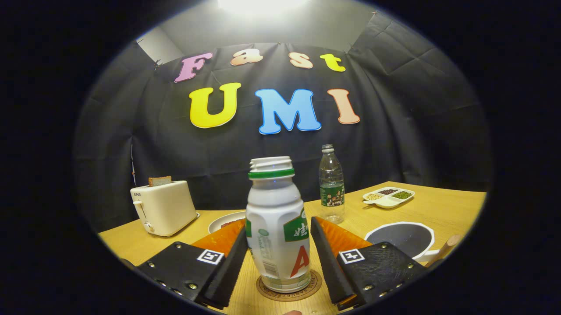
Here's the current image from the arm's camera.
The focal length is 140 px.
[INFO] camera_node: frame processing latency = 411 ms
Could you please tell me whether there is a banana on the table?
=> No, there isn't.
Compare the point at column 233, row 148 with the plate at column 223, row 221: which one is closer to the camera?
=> Going with the plate at column 223, row 221.
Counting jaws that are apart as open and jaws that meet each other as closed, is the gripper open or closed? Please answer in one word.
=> Open
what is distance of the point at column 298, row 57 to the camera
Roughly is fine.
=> Close to 28 inches.
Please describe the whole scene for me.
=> A fisheye view shows a wooden-coloured table with a white bottle in the middle, a clear plastic bottle behind it, a cream-coloured appliance on the left and some dishes around. Black and orange gripper parts sit on either side of the white bottle. Behind the table, a dark cloth backdrop carries colourful letters spelling "Fast UMI".
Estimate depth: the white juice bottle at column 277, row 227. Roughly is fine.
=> I'd say 4 inches.
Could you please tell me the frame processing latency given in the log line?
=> The frame processing latency is 411 ms.
